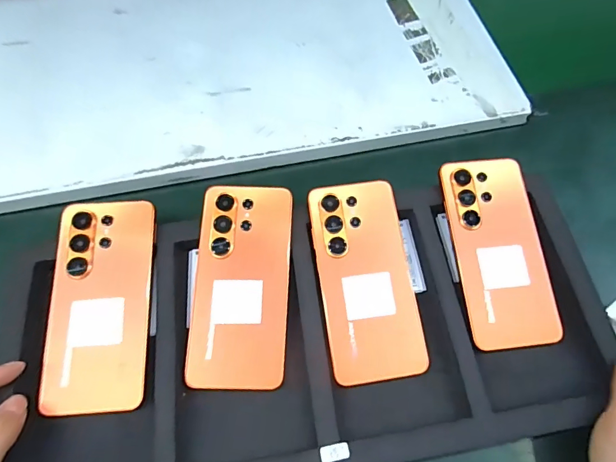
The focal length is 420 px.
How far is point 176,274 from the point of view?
14.50 inches

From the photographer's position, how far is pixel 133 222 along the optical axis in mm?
374

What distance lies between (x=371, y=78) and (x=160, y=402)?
38.0cm

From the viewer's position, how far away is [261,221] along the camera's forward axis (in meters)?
0.373

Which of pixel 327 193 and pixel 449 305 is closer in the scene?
pixel 449 305

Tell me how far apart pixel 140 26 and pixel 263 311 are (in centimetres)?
39.2

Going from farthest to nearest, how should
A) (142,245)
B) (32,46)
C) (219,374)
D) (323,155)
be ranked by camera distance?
(32,46)
(323,155)
(142,245)
(219,374)

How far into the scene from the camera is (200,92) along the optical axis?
466 millimetres

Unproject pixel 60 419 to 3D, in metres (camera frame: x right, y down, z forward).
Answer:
(-0.186, 0.142, 0.328)

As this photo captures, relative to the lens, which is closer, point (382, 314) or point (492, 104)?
point (382, 314)

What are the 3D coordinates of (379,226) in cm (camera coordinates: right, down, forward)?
(6.4, -0.4, 37.1)

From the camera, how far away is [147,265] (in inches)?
14.31

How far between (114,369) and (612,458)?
14.37 inches

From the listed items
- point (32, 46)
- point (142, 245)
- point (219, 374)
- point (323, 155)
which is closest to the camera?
point (219, 374)

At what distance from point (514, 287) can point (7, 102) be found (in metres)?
0.529

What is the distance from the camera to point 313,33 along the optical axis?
50.9 cm

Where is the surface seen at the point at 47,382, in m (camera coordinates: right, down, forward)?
(-0.199, 0.116, 0.333)

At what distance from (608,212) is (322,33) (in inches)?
14.75

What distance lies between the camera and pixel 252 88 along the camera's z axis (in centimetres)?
46.9

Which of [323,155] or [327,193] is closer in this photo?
[327,193]

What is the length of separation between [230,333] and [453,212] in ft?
0.722

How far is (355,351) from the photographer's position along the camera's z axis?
339 millimetres

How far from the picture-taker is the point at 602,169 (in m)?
0.428
